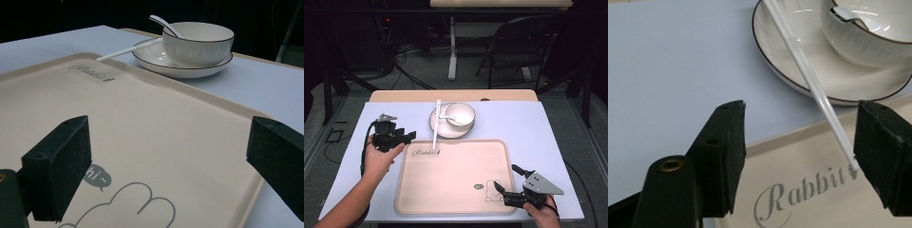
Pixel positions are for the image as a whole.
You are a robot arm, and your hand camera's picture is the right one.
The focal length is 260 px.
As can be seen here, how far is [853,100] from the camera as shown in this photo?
25.2cm

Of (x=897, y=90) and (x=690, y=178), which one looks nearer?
(x=690, y=178)

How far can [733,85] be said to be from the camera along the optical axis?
262mm

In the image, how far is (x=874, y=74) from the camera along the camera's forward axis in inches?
11.02

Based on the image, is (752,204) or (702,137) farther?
(752,204)

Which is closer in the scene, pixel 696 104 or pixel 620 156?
pixel 620 156

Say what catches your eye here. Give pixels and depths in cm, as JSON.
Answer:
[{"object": "chopsticks", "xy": [811, 79], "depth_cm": 22.9}]

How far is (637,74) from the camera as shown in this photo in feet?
0.834

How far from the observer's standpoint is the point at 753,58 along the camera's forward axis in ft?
0.938

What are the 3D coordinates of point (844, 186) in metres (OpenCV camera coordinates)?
(0.072, 0.062, 0.215)

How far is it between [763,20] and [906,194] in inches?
9.93

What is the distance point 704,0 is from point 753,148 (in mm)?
210

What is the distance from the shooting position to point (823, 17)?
0.257m

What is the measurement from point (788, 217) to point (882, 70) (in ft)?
0.631

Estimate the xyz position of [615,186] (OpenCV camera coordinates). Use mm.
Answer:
(-105, 53, 198)

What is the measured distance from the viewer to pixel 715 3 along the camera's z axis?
0.328 meters

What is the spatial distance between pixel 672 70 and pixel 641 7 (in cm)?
10.0

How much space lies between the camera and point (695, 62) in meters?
0.274
